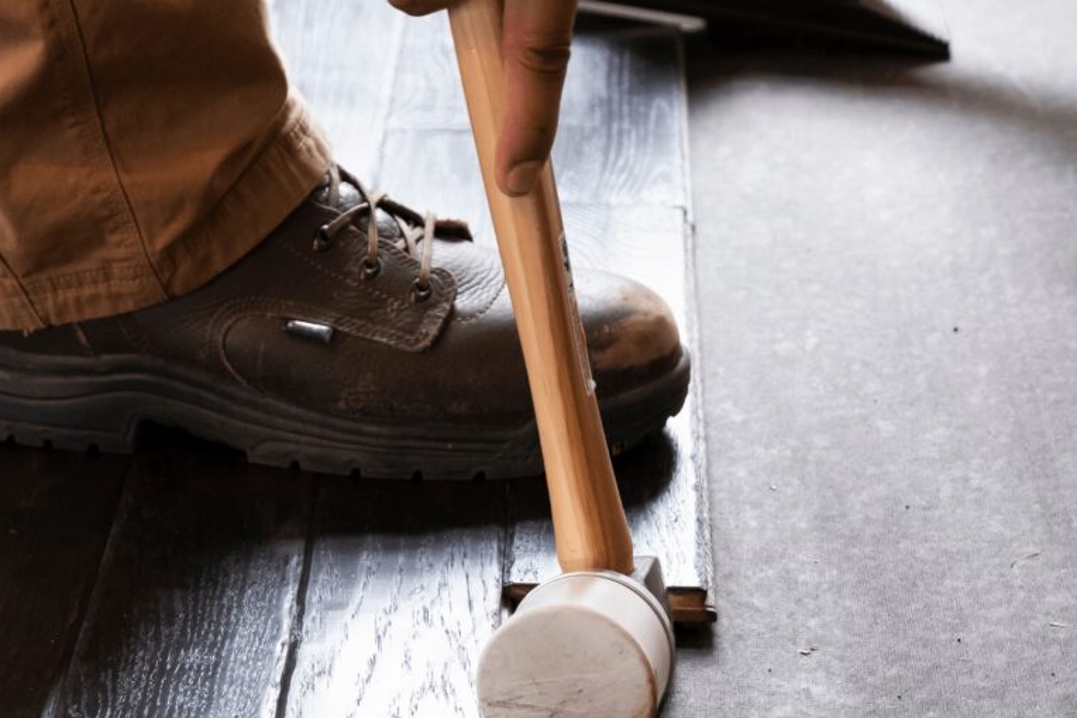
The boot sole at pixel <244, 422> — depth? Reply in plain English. Somewhere near 932 millimeters.
